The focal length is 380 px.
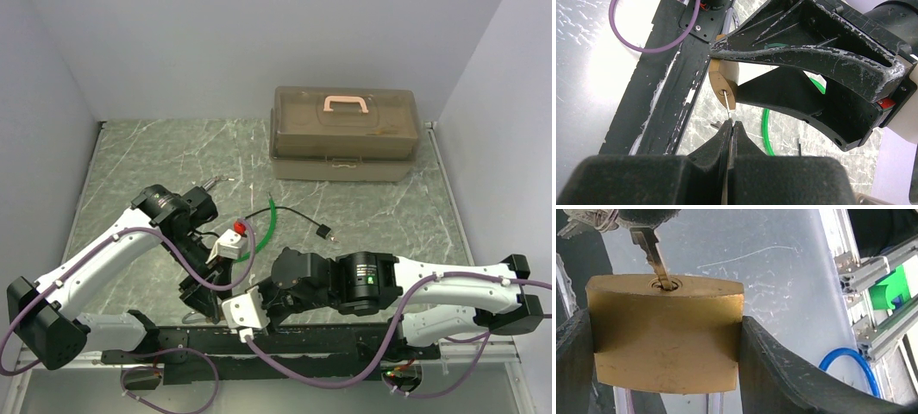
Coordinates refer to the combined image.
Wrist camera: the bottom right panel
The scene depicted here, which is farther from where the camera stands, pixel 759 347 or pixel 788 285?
pixel 788 285

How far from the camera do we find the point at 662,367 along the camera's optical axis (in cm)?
14.1

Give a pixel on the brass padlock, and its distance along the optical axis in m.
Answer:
(666, 333), 0.133 m

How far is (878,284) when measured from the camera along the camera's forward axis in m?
0.731

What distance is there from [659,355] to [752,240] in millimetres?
390

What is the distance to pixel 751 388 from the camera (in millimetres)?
114

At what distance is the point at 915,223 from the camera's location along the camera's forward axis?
0.923 m

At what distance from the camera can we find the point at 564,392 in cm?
9.4

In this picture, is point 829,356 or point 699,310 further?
point 829,356

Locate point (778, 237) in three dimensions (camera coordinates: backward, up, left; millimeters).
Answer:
(-546, 106, -57)

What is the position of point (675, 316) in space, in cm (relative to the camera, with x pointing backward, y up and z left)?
(-13.1, -0.2, 2.1)

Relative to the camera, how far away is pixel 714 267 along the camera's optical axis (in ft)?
1.499

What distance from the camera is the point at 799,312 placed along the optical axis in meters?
0.570

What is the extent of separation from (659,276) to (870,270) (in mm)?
598

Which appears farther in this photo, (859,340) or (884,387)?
(884,387)

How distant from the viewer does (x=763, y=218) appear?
52.6cm

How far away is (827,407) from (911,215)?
3.164ft

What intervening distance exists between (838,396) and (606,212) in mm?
99
